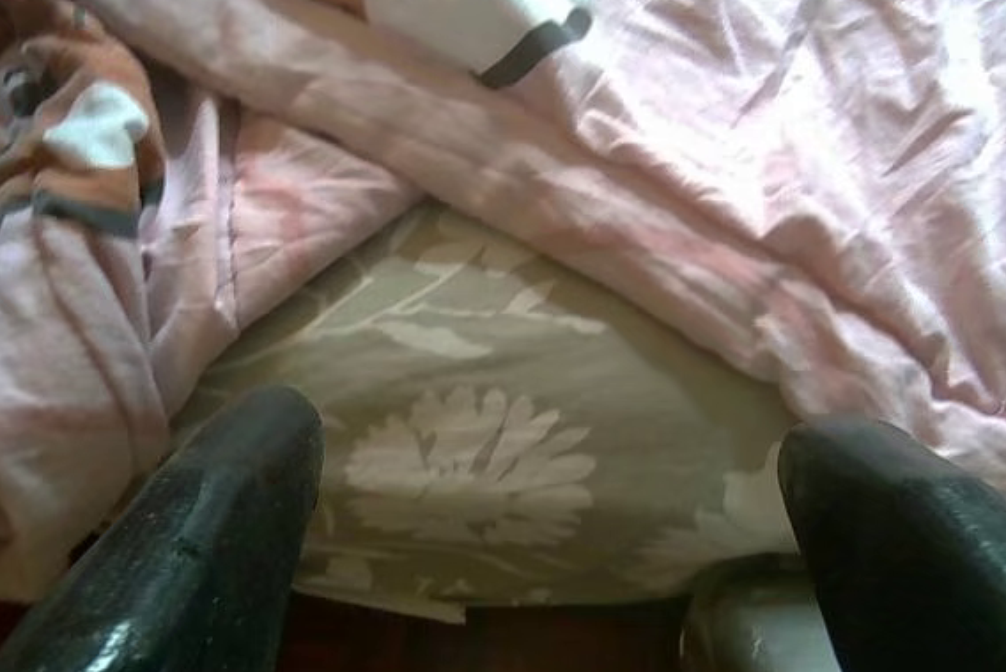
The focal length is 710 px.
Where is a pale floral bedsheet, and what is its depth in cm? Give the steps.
Location: (533, 444)
Opposite edges: (259, 324), (689, 578)
Size in pixels = √((689 − 259)² + (578 − 324)²) = 499 px
True size ≈ 22.0 cm
Depth = focal length × true size / size in pixels = 710 × 22.0 / 499 = 31.3 cm
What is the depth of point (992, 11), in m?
0.279
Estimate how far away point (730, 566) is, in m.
0.314
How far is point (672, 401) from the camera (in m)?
0.279
